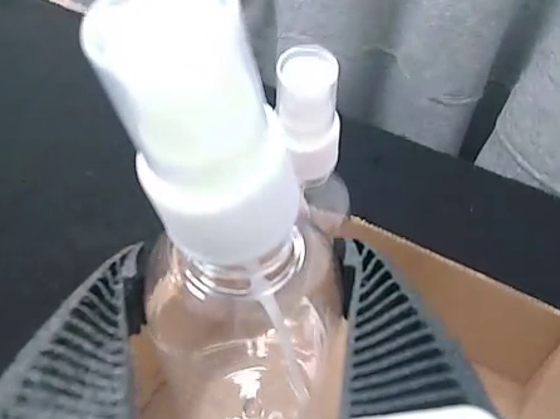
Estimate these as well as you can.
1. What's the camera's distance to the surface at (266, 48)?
Somewhere near 23.0 inches.
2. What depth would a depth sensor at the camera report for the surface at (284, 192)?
Approximately 3.7 inches.
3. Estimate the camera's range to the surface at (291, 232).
Roughly 4.2 inches.
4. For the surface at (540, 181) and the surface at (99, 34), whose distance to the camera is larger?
It's the surface at (540, 181).
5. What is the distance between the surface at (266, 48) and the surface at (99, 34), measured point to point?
~21.1 inches
